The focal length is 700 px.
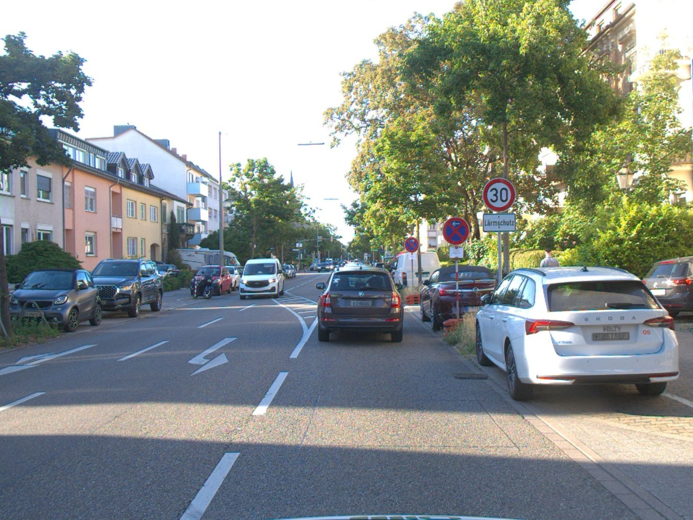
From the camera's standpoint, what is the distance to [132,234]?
2332 inches

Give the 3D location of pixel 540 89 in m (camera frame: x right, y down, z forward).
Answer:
(3.23, -2.72, 11.55)

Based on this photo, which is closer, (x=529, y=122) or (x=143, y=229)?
(x=529, y=122)

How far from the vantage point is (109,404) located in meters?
7.91

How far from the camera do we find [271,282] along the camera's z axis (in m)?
32.6

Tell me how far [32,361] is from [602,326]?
9.85 m

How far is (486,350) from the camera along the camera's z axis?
10.4 m

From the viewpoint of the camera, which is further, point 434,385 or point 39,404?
point 434,385

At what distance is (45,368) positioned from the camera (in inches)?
453

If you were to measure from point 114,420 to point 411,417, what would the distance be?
297 cm

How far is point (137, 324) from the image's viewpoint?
2050cm

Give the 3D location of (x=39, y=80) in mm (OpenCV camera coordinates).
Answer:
(-6758, -3766, 15613)

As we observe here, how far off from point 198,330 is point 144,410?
9.94m

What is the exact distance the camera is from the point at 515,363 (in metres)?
8.14

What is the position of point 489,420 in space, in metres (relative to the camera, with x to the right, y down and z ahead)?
(1.44, 1.54, 7.03)

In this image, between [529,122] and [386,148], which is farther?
[386,148]

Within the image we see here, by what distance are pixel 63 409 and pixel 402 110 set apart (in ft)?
92.8

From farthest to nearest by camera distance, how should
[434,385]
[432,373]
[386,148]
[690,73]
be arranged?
[386,148] > [432,373] > [434,385] > [690,73]

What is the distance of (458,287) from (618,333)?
788 cm

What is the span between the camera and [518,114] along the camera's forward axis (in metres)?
11.7

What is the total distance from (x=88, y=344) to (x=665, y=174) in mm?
21287

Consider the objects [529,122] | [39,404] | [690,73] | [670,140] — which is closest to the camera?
[690,73]

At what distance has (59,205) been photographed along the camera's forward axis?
45.2 metres
